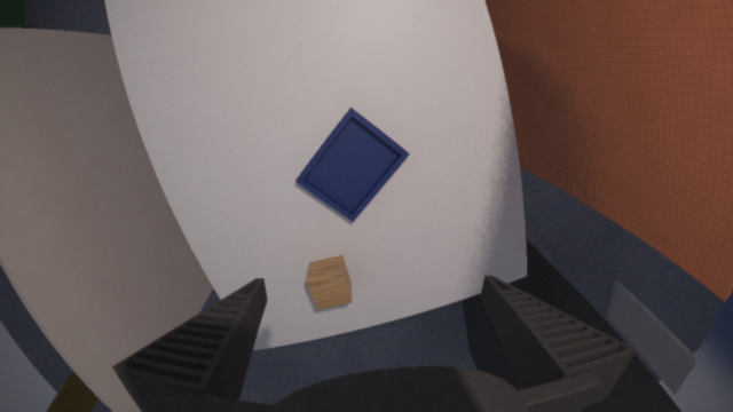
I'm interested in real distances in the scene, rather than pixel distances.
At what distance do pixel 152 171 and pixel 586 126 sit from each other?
1.045 metres

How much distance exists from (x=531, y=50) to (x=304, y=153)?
658 mm

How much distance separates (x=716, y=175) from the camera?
9.97 inches

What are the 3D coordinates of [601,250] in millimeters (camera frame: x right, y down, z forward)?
(1523, 285, 1640)

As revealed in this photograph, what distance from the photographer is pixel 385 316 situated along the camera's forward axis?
0.510 metres

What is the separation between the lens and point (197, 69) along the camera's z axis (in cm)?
35.0

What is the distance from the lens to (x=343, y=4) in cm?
33.6

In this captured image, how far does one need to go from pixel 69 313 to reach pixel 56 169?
0.253 meters

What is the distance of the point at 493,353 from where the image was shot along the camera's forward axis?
3.868 ft

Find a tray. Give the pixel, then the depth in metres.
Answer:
(352, 165), 0.410 metres

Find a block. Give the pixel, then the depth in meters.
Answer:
(329, 282), 0.416 meters

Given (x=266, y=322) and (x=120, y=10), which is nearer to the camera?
(x=120, y=10)

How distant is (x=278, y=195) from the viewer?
0.421m

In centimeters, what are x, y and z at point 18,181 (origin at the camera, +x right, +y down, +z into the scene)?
(-55.4, -3.9, 28.1)

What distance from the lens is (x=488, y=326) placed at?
1.170 meters

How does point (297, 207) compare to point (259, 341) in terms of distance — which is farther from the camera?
point (259, 341)

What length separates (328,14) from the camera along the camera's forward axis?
0.340 metres

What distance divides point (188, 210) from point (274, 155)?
162mm

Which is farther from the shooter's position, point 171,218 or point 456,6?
point 171,218
